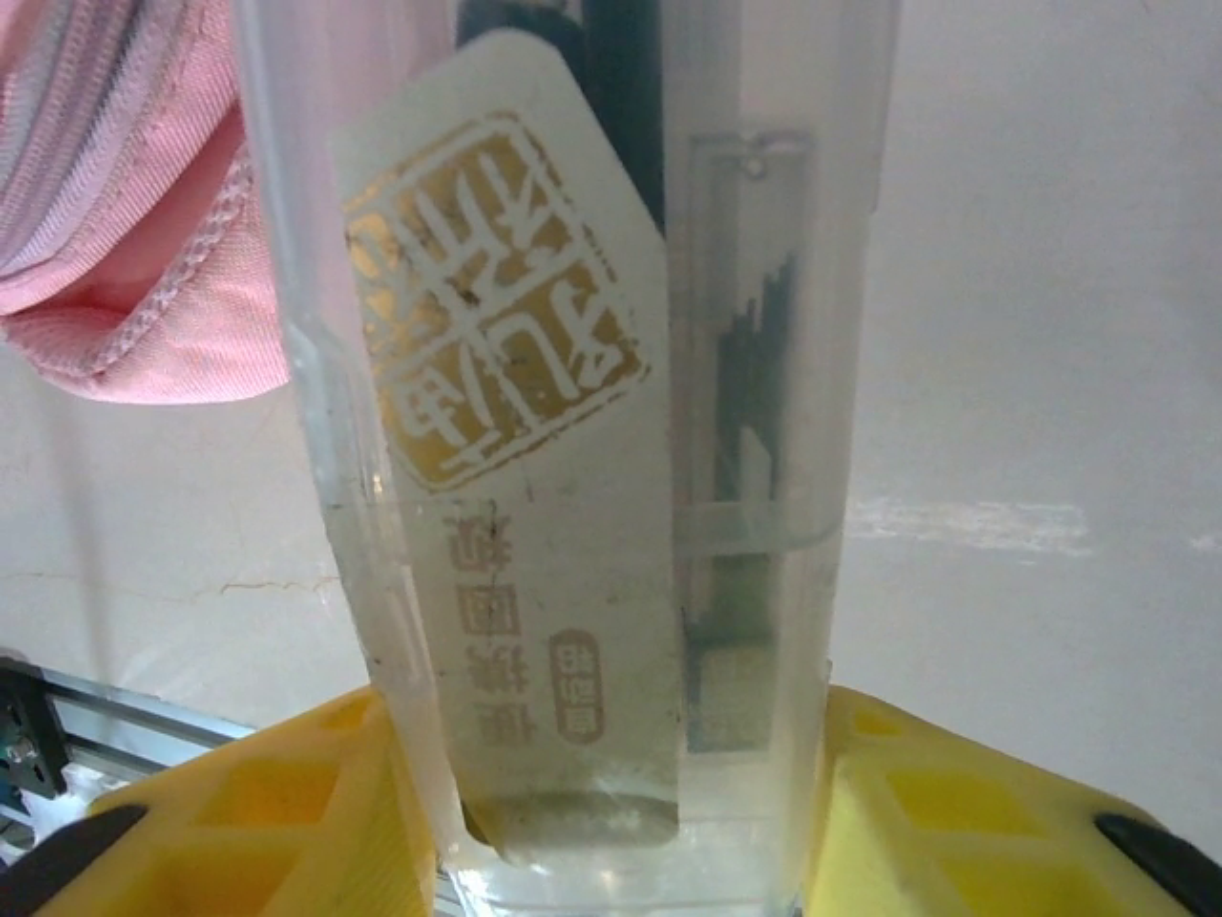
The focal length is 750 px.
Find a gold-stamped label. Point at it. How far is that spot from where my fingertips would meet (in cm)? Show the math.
Where the fingertips would meet: at (618, 727), depth ≈ 9.4 cm
Gold-stamped label: at (499, 333), depth ≈ 7.0 cm
Ahead = object depth - fingertip depth = 7.0 - 9.4 = -2.4 cm
Right of the fingertips ≈ -1.1 cm
Down from the fingertips ≈ -4.5 cm
Total distance = √(ahead² + right² + down²) = √((-2.4)² + (-1.1)² + (-4.5)²) = 5.2 cm
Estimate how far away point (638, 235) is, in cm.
6.8
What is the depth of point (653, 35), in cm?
6.2
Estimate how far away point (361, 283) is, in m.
0.07
